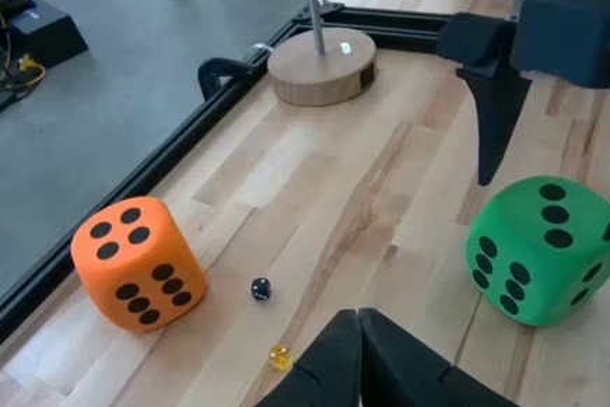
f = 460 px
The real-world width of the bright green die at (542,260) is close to 10.2cm.
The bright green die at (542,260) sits 28.5cm from the camera.
